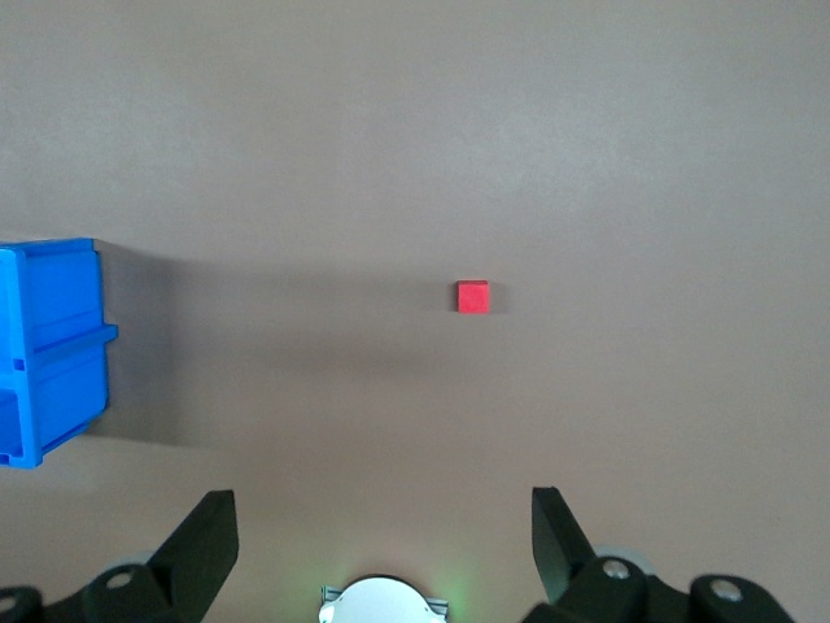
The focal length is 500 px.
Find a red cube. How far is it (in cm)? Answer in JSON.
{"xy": [474, 292], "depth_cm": 59.6}
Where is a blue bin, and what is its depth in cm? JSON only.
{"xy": [56, 334], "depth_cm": 58.8}
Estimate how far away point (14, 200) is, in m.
0.652
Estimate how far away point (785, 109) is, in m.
0.558
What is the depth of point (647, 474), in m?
0.665
